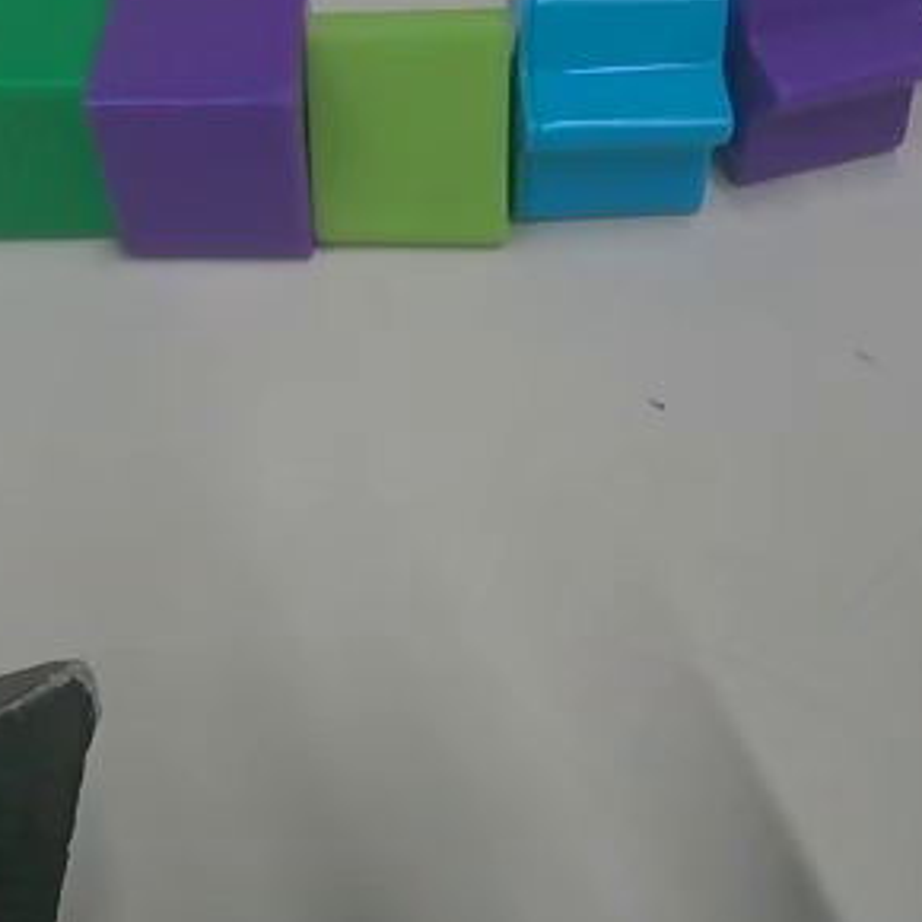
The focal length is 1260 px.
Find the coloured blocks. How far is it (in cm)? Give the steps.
Location: (411, 90)
Edge pixels: (408, 11), (408, 246)
Apparent size = 246 - 11 = 235 px
Actual size ≈ 3.5 cm
Distance = focal length × actual size / apparent size = 1260 × 3.5 / 235 = 18.8 cm
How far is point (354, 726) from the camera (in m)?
0.15
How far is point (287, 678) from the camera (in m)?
0.15
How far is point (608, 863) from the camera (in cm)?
14.1
